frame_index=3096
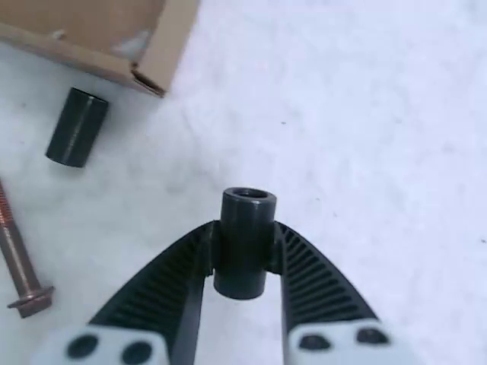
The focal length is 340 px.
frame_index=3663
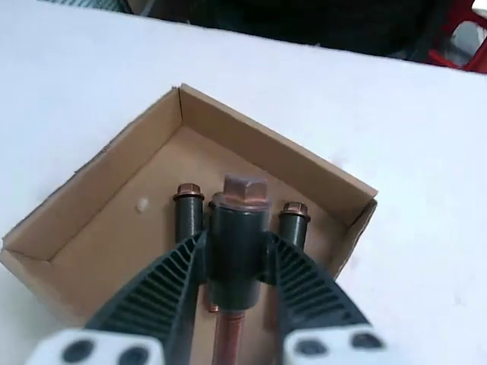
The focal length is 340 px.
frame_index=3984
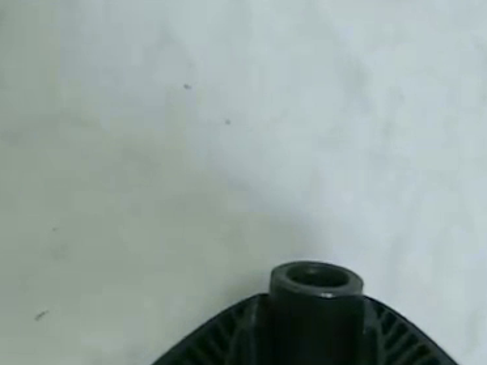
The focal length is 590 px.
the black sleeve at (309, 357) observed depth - 11.4 centimetres
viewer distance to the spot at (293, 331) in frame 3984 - 11.4 centimetres
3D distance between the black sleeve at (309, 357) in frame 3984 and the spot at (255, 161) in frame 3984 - 4.4 centimetres
